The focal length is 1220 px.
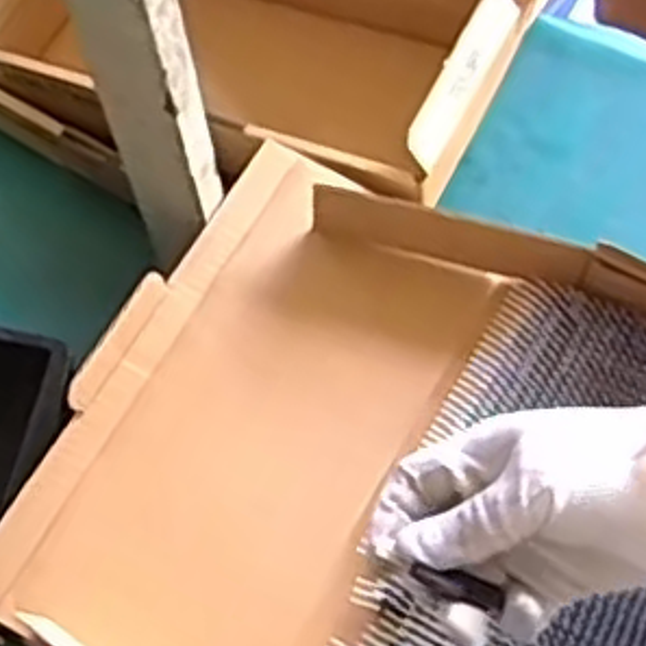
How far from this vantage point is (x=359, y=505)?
2.232 ft

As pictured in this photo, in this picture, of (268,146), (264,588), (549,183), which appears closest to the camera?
(264,588)

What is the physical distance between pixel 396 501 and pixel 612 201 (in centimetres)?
43.9

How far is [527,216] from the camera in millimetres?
866

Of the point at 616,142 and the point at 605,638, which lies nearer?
the point at 605,638

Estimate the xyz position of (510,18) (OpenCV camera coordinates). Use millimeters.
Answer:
(122, -197, 795)

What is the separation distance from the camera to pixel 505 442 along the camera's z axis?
497 millimetres

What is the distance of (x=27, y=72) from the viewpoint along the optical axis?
0.848 meters

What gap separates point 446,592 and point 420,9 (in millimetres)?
496

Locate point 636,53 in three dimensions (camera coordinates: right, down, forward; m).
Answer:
(0.240, -0.206, 0.935)

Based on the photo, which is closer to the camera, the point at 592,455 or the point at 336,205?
the point at 592,455

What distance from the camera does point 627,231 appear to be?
867 mm

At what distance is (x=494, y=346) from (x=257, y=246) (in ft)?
0.508

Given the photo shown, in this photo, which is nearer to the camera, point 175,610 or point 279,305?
point 175,610

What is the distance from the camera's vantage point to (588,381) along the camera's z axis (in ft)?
2.157

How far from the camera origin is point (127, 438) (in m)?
0.674

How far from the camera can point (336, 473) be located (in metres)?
0.682

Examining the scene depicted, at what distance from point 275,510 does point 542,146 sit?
37.2 cm

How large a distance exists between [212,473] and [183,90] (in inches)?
8.15

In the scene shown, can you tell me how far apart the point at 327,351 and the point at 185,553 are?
0.454 ft

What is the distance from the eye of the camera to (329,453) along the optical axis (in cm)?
68.3

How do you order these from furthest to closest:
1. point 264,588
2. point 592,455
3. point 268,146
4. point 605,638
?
point 268,146 → point 264,588 → point 605,638 → point 592,455

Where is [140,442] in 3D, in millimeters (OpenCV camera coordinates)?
(-101, 66, 674)
